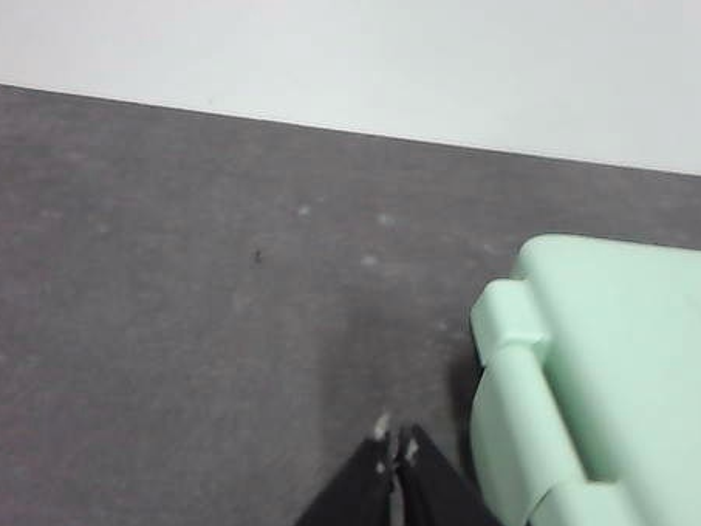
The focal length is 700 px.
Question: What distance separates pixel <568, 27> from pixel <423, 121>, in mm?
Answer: 165

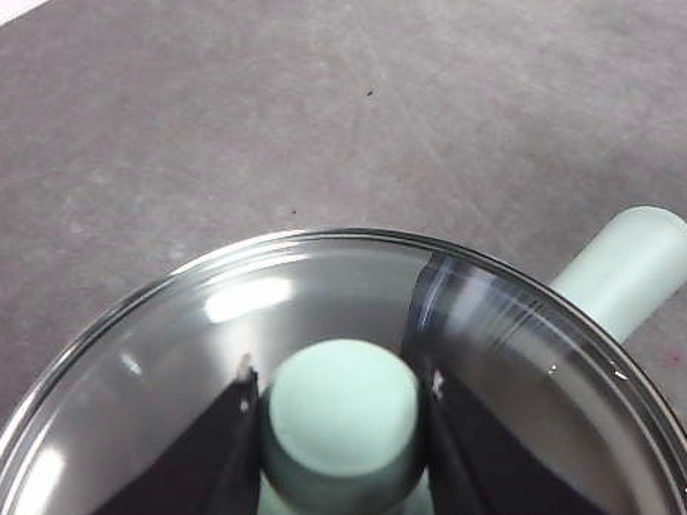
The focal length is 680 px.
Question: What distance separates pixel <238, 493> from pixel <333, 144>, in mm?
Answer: 371

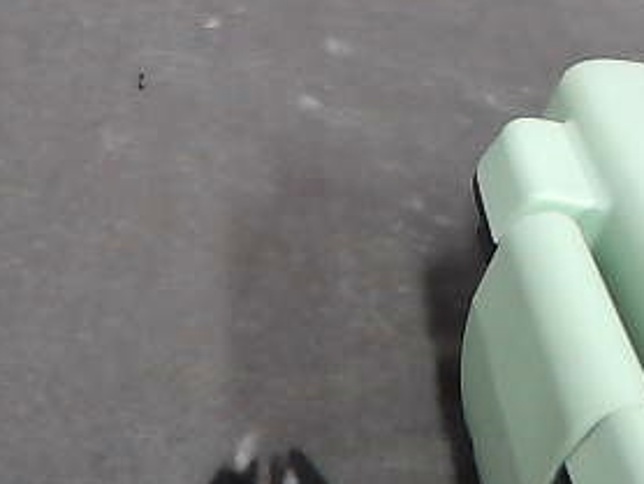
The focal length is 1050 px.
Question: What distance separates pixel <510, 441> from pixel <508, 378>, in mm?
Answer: 15

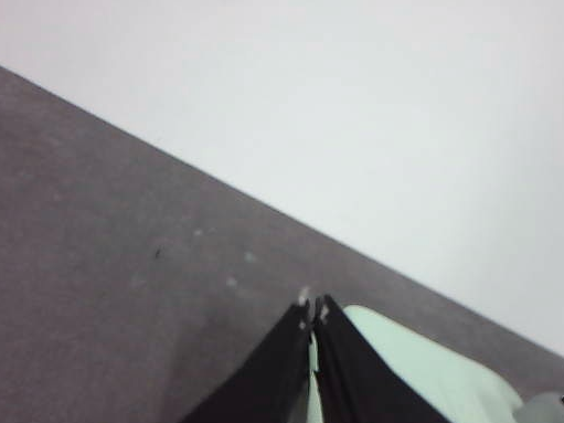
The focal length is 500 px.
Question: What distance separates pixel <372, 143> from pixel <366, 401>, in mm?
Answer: 676

